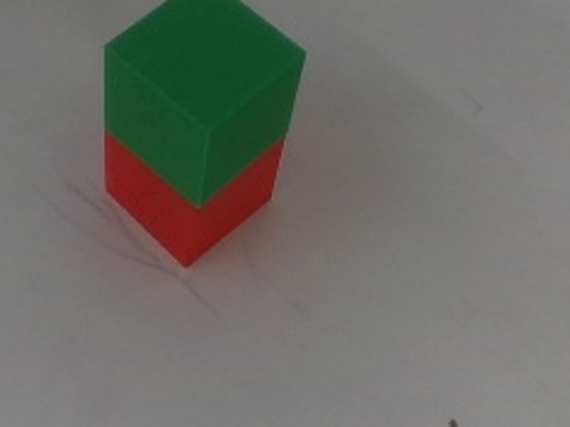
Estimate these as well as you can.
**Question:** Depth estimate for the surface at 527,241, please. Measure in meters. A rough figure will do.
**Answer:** 0.47 m

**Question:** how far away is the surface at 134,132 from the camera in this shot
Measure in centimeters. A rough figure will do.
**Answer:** 39 cm

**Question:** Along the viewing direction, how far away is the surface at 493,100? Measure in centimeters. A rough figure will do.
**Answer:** 51 cm

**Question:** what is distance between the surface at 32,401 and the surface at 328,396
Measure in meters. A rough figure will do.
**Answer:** 0.11 m

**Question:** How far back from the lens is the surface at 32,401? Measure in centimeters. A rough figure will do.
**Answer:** 40 cm

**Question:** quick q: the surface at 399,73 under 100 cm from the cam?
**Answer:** yes

